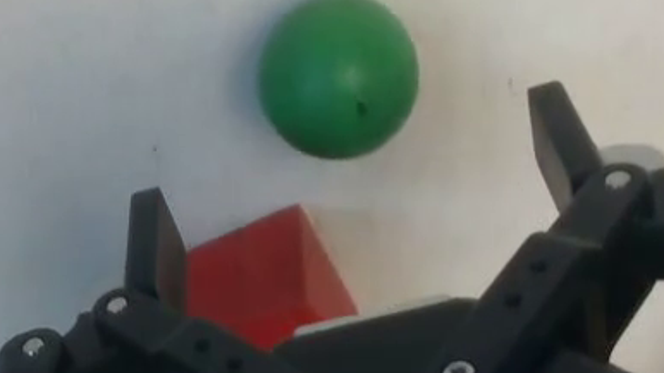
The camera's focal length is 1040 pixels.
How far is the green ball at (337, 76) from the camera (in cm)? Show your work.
Actual span ≈ 4.2 cm
Endpoints: (280, 134), (397, 17)
Span in pixels = √((397 − 280)² + (134 − 17)²) = 165 px
Distance = focal length × actual span ÷ span in pixels = 1040 × 4.2 ÷ 165 = 26.5 cm
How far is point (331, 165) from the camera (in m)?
0.327
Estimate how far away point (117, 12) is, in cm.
29.6
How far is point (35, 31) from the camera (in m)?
0.300
